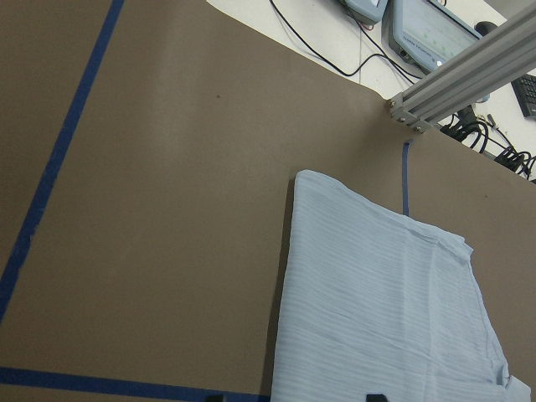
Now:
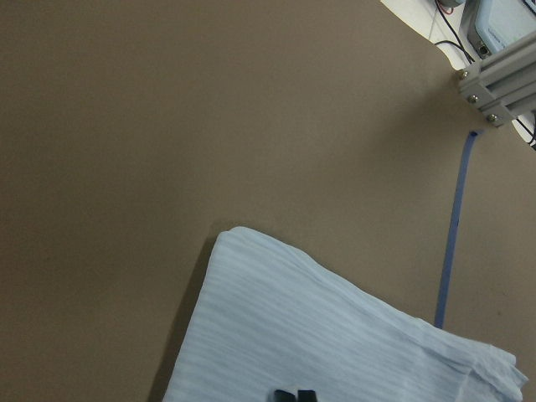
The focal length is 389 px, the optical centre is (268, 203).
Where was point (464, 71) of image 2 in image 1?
[392, 101]
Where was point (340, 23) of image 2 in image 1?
[303, 95]
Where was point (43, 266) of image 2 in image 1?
[190, 311]
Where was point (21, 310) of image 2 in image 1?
[187, 338]
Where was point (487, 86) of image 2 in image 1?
[409, 111]
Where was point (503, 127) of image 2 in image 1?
[426, 132]
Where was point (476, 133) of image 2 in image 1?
[408, 143]
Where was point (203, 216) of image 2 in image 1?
[259, 257]
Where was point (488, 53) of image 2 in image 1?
[407, 55]
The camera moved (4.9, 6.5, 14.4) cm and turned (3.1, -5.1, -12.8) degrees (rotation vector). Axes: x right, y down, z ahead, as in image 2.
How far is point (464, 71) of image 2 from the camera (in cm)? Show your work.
In image 1: (392, 101)
Lens distortion: small
With the camera's turn undone = (392, 101) rotated by (-3.1, 5.1, 12.8) degrees = (447, 154)
Shift in y = 154 − 71 = 83 px
Pixels from centre = 154 − 203 = -49 px
Depth = (focal length × move down − pixels from centre × move ahead) / shift = (389 × 6.5 − (-49) × 14.4) / 83 = (2528.5 − (-705.6)) / 83 = 3234.1 / 83 = 39.0 cm
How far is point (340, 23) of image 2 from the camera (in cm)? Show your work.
In image 1: (303, 95)
Lens distortion: small
With the camera's turn undone = (303, 95) rotated by (-3.1, 5.1, 12.8) degrees = (358, 130)
Shift in y = 130 − 23 = 107 px
Pixels from centre = 130 − 203 = -73 px
Depth = (focal length × move down − pixels from centre × move ahead) / shift = (389 × 6.5 − (-73) × 14.4) / 107 = (2528.5 − (-1051.2)) / 107 = 3579.7 / 107 = 33.5 cm
